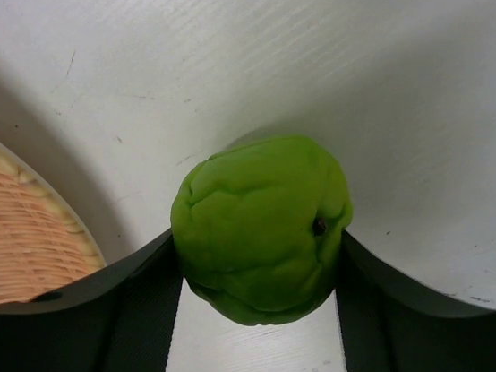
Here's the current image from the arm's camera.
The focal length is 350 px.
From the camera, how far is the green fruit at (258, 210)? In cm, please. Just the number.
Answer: 10.9
